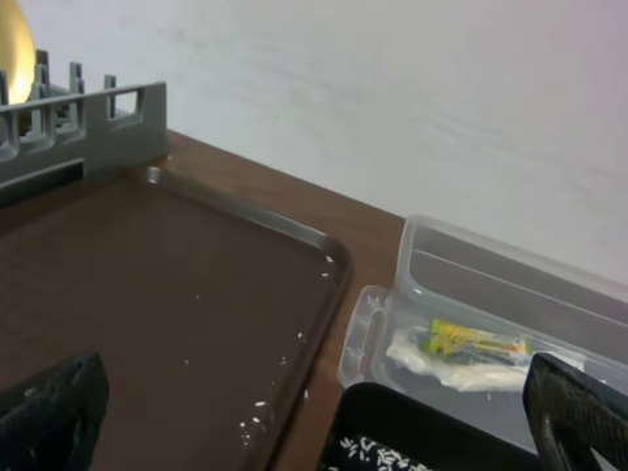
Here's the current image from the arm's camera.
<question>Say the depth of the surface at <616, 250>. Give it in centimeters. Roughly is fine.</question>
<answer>55 cm.</answer>
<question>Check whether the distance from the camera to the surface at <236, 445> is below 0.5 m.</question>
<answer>Yes.</answer>
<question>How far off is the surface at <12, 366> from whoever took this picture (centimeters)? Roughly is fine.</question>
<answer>26 cm.</answer>
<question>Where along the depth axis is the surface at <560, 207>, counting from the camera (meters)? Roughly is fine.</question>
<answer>0.55 m.</answer>
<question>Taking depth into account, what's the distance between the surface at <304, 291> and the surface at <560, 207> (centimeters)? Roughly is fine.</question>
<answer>37 cm.</answer>
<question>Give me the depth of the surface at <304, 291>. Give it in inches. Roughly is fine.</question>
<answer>16 in.</answer>
